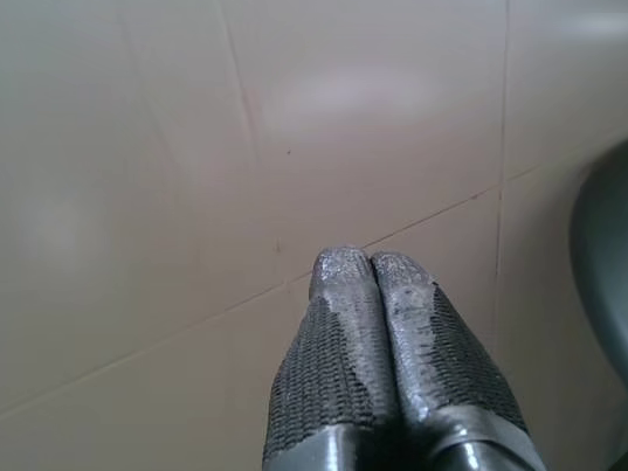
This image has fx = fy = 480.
Is it pixel <278, 11> or pixel <404, 394> that's farther from the camera? Answer: pixel <278, 11>
Identify whichever of pixel <310, 59> and pixel <528, 224> lies farther from the camera. Answer: pixel <528, 224>
Where along the depth axis is the tiled wall at <197, 115>, counting from the camera? Answer: approx. 22.9 centimetres
Is pixel <310, 331> less than 20 centimetres from the camera? Answer: yes
Report the depth value at pixel <484, 61>. Answer: approx. 30.9 centimetres
How far away from the viewer does pixel <288, 277> sit? Answer: approx. 30.0 centimetres
